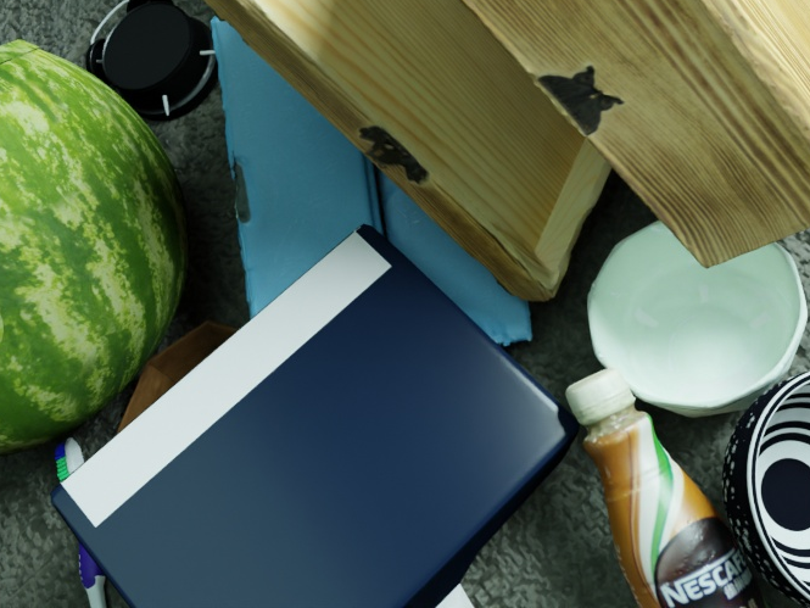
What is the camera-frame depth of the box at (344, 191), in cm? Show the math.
Edge pixels: (211, 32), (532, 334)
Actual size across the line of sight ≈ 27.3 cm
Apparent size = sqrt((532 - 211)^2 + (334 - 32)^2) = 441 px
Focal length ≈ 1120 px
Depth = focal length * actual size / apparent size = 1120 * 27.3 / 441 = 69.3 cm
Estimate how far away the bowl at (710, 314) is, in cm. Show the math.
Edge pixels: (588, 319), (807, 319)
Actual size across the line of sight ≈ 12.4 cm
Apparent size = 807 - 588 = 219 px
Depth = focal length * actual size / apparent size = 1120 * 12.4 / 219 = 63.4 cm
